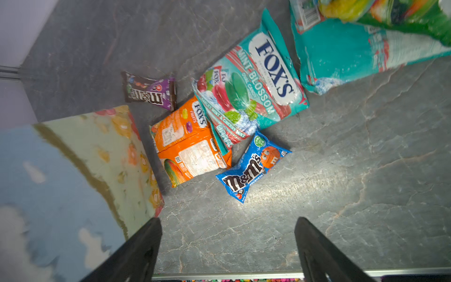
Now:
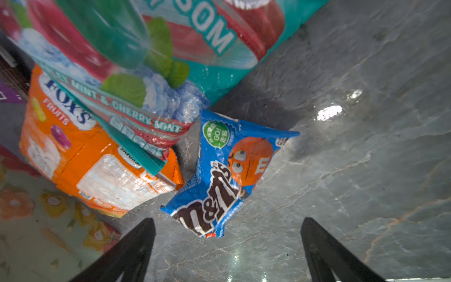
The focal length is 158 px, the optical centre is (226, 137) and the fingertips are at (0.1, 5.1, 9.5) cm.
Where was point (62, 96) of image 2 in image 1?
[198, 111]
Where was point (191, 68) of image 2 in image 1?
[258, 116]
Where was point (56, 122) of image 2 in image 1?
[191, 120]
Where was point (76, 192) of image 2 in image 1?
[173, 156]
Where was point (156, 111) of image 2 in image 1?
[239, 126]
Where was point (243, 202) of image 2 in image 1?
[262, 175]
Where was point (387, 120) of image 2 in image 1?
[327, 155]
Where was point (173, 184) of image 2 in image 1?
[226, 165]
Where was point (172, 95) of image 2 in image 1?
[248, 122]
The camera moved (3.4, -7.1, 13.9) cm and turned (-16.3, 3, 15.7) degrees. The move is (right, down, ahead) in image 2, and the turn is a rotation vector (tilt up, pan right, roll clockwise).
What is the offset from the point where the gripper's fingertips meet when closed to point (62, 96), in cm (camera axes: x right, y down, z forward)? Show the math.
In image 1: (198, 111)
Lens distortion: small
Corrected for the turn = (198, 111) rotated by (16.3, -3, -15.7) degrees = (173, 72)
Parallax in x = 173 - 62 = 111 px
Pixels from centre = 173 - 226 = -53 px
Depth = (focal length · move right - pixels from centre · move ahead) / parallax = (158 · 3.4 - (-53) · 13.9) / 111 = (537.2 - (-736.7)) / 111 = 1273.9 / 111 = 11.5 cm
Right of the camera ≈ -12.0 cm
Down from the camera ≈ -2.7 cm
From the fingertips = (right, down, depth) - fingertips = (-12.0, -2.7, 11.5) - (0.1, 5.1, 9.5) = (-12.1, -7.8, 2.0) cm
Between the fingers? no
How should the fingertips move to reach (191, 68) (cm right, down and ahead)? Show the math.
In image 1: (258, 116)
Lens distortion: small
Corrected for the turn = (258, 116) rotated by (16.3, -3, -15.7) degrees = (238, 60)
Parallax in x = 238 - 191 = 47 px
Pixels from centre = 238 - 226 = 12 px
Depth = (focal length · move right - pixels from centre · move ahead) / parallax = (158 · 3.4 - 12 · 13.9) / 47 = (537.2 - 166.8) / 47 = 370.4 / 47 = 7.9 cm
Right of the camera ≈ -1.7 cm
Down from the camera ≈ -3.2 cm
From the fingertips = (right, down, depth) - fingertips = (-1.7, -3.2, 7.9) - (0.1, 5.1, 9.5) = (-1.8, -8.3, -1.6) cm
Between the fingers? no
